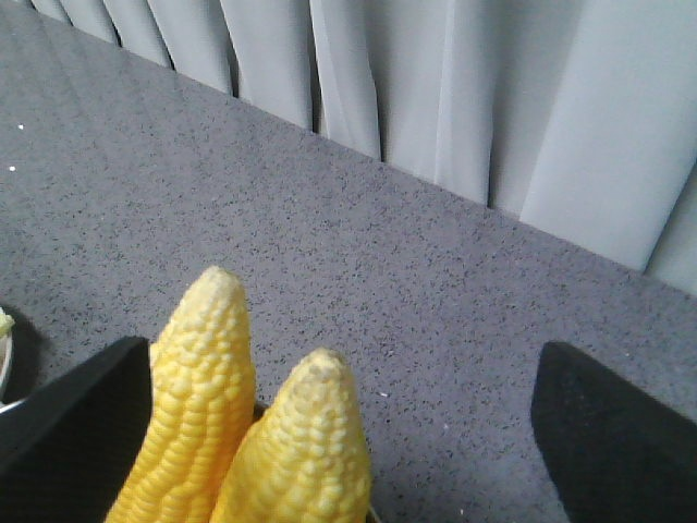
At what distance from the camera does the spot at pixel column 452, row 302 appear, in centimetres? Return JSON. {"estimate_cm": 41.0}
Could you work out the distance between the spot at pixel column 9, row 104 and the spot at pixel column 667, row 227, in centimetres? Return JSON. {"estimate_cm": 72.2}
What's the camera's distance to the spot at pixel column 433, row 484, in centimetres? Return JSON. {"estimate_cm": 32.0}
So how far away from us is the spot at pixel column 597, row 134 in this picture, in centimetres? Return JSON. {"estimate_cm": 36.0}
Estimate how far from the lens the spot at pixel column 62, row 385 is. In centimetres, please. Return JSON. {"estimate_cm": 9.2}
